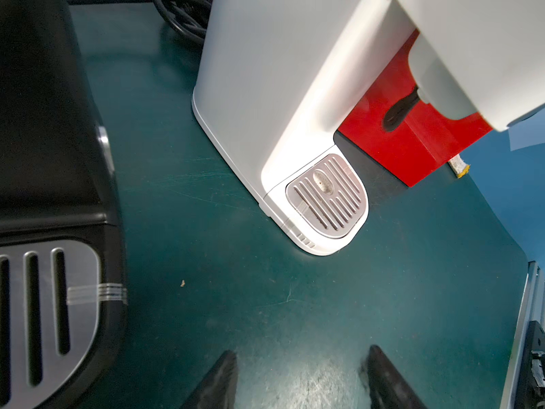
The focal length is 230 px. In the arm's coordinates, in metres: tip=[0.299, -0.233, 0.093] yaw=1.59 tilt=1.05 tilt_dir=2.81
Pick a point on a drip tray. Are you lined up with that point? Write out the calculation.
Drip tray: pixel (326, 195)
Where the gripper would land if it went straight down: (243, 339)
Offset right in the image ≈ 0.061 m
Offset up in the image ≈ 0.113 m
Image right, in the arm's axes = (cos(yaw), sin(yaw)) = (cos(1.59), sin(1.59)) = (-0.019, 1.000)
Image up, in the arm's axes = (-sin(yaw), cos(yaw)) = (-1.000, -0.019)
Move = offset right * image right + offset up * image up = 0.061 * (-0.019, 1.000) + 0.113 * (-1.000, -0.019) = (-0.114, 0.059) m
New position = tip + move = (0.299, -0.233) + (-0.114, 0.059) = (0.185, -0.174) m
Length of the move = sqrt((-0.114)^2 + 0.059^2) = 0.128 m
Lined up (within 0.02 m)? 0.128 >= 0.02, so no
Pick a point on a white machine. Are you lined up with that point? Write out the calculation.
White machine: pixel (292, 60)
Where the gripper would land if it went straight down: (243, 339)
Offset right in the image ≈ -0.019 m (measured in the arm's xy plane; from this camera angle, the point appears right of the landing spot)
Offset up in the image ≈ 0.129 m
Image right, in the arm's axes = (cos(yaw), sin(yaw)) = (cos(1.59), sin(1.59)) = (-0.019, 1.000)
Image up, in the arm's axes = (-sin(yaw), cos(yaw)) = (-1.000, -0.019)
Move = offset right * image right + offset up * image up = -0.019 * (-0.019, 1.000) + 0.129 * (-1.000, -0.019) = (-0.129, -0.021) m
New position = tip + move = (0.299, -0.233) + (-0.129, -0.021) = (0.170, -0.254) m
Length of the move = sqrt((-0.129)^2 + (-0.021)^2) = 0.131 m
Lined up (within 0.02 m)? 0.131 >= 0.02, so no
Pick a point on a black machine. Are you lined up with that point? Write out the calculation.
Black machine: pixel (51, 277)
Where the gripper would land if it went straight down: (243, 339)
Offset right in the image ≈ -0.102 m
Offset up in the image ≈ 0.025 m
Image right, in the arm's axes = (cos(yaw), sin(yaw)) = (cos(1.59), sin(1.59)) = (-0.019, 1.000)
Image up, in the arm's axes = (-sin(yaw), cos(yaw)) = (-1.000, -0.019)
Move = offset right * image right + offset up * image up = -0.102 * (-0.019, 1.000) + 0.025 * (-1.000, -0.019) = (-0.023, -0.102) m
New position = tip + move = (0.299, -0.233) + (-0.023, -0.102) = (0.276, -0.335) m
Length of the move = sqrt((-0.023)^2 + (-0.102)^2) = 0.105 m
Lined up (within 0.02 m)? 0.105 >= 0.02, so no
